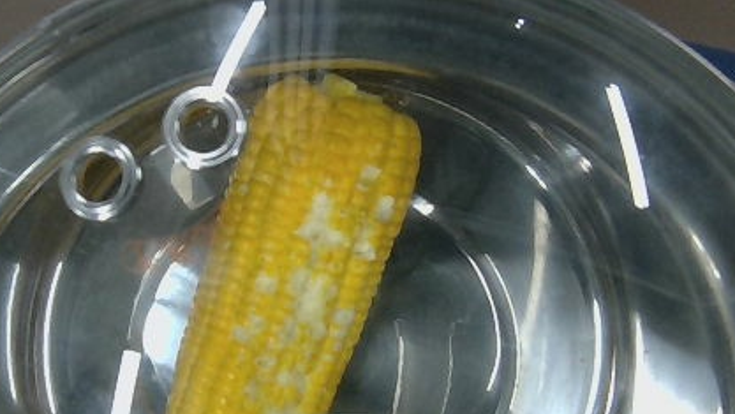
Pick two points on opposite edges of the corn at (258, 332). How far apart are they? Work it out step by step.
Physical size ≈ 4.9 cm
Opposite edges: (192, 310), (347, 362)
Size in pixels = √((347 − 192)² + (362 − 310)²) = 163 px
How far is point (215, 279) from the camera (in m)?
0.240
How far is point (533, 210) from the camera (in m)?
0.264
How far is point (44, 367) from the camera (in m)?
0.262
